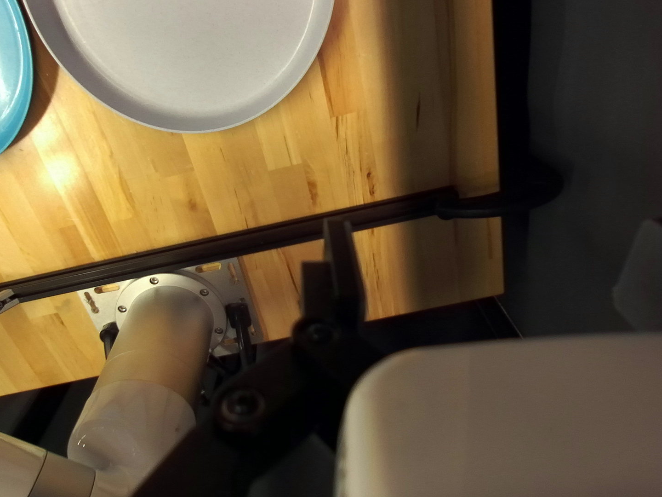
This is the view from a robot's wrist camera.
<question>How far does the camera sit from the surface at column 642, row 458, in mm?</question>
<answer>64 mm</answer>
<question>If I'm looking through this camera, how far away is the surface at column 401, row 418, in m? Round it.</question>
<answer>0.07 m</answer>
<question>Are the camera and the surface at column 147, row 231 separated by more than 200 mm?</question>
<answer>yes</answer>
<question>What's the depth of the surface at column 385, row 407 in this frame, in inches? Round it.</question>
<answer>3 in</answer>
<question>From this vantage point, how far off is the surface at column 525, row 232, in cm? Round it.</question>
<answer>67 cm</answer>
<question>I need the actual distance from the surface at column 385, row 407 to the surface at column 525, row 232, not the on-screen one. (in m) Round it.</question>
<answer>0.65 m</answer>
